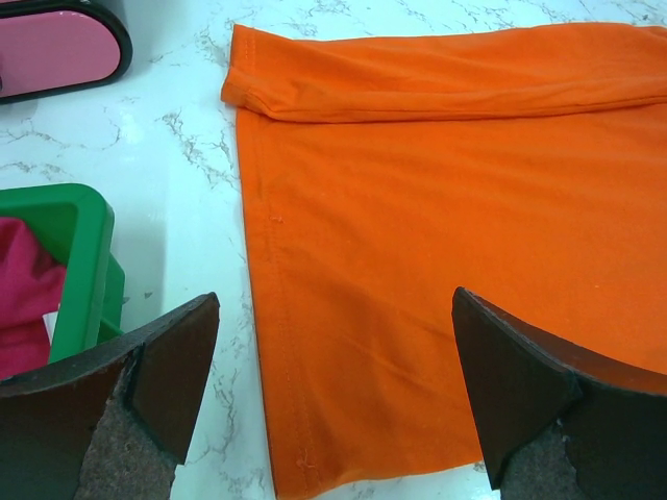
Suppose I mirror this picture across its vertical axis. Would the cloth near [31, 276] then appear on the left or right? Right.
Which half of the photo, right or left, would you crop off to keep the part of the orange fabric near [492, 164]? Left.
